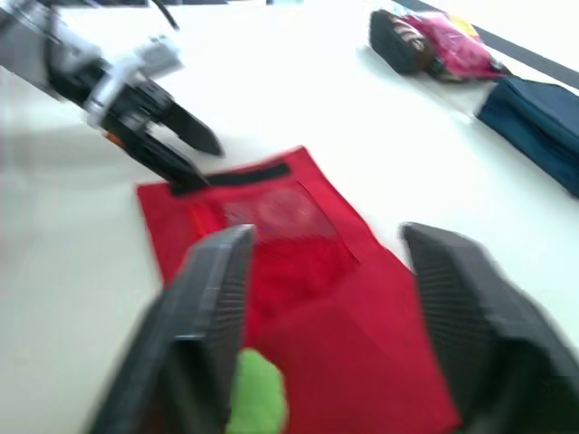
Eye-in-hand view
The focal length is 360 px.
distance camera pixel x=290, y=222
It's roughly 31.5 cm from the lens.
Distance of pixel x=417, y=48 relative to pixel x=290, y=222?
They're about 41.6 cm apart.
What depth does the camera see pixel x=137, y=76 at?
About 29.6 cm from the camera.
